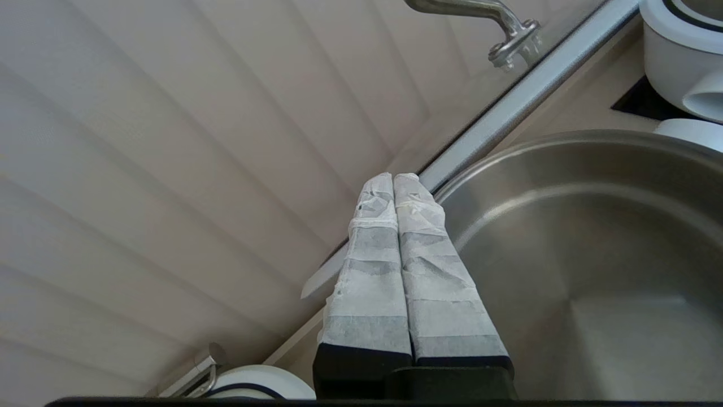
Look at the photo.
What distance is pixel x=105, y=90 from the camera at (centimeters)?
31.4

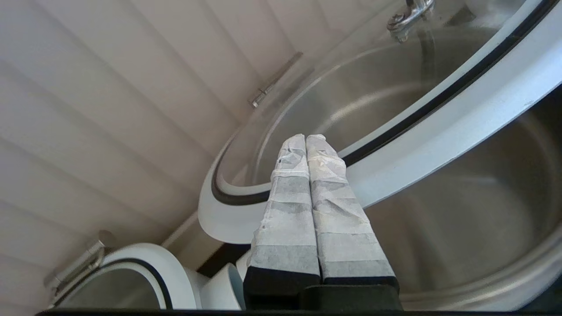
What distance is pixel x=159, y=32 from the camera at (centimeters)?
36.6

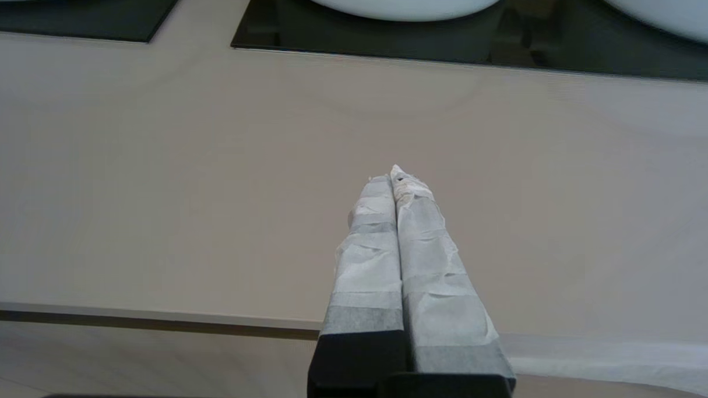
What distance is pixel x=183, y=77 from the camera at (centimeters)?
35.2

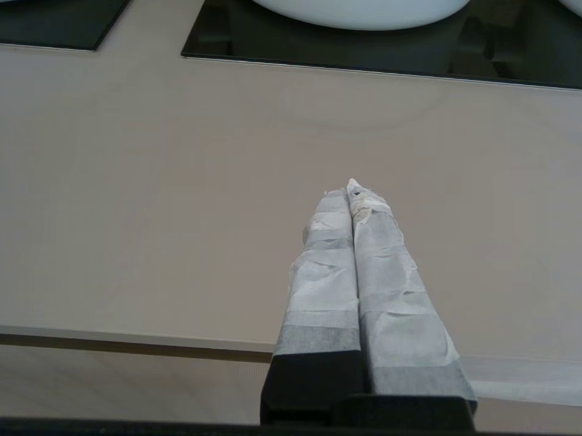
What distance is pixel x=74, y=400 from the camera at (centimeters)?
22.0

